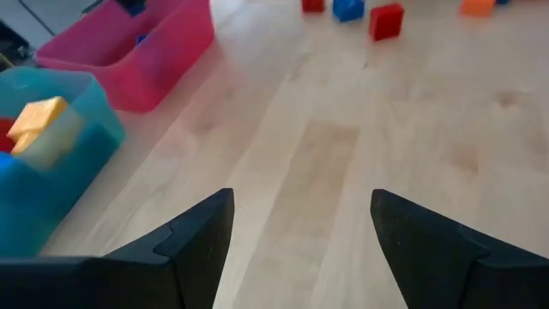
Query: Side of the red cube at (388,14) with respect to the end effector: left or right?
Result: Right
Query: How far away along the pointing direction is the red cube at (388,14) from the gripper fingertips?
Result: ~9.5 inches
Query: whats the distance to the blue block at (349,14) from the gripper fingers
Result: ~12.9 inches
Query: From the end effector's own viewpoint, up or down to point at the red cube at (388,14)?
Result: Up
